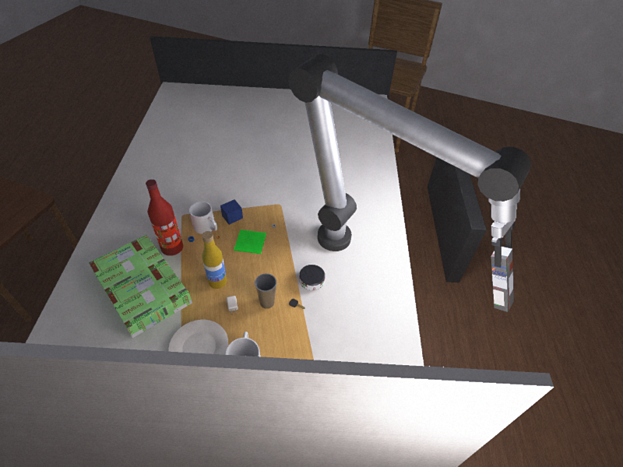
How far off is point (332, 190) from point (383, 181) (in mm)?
483

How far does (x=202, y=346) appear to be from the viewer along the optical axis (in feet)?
4.067

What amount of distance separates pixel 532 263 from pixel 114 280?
2117 mm

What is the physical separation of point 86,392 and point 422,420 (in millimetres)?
568

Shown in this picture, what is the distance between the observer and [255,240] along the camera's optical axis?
4.953 feet

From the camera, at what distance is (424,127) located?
1.035m

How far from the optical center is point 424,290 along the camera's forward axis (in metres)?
2.224

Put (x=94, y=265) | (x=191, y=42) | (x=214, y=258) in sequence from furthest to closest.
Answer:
(x=191, y=42) → (x=94, y=265) → (x=214, y=258)

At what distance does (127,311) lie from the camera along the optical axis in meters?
1.245

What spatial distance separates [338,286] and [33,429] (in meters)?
0.872

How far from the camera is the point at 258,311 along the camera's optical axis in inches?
52.26

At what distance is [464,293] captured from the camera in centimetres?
222.1

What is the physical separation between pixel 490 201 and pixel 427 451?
59.2cm

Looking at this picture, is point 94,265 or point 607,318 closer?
point 94,265

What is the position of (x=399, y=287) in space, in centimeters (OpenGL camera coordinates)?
(28.9, -17.9, -140.7)

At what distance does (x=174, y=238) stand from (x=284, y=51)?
113.9cm

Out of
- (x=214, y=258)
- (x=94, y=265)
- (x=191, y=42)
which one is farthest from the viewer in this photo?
(x=191, y=42)

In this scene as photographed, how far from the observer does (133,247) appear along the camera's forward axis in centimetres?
140.1

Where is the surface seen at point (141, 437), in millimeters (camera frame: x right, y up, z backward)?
(-355, -427, -890)

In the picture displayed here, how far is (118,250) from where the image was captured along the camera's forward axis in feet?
4.568

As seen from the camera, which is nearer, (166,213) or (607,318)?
(166,213)

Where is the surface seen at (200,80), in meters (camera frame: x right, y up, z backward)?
(-0.566, 0.781, -2.174)
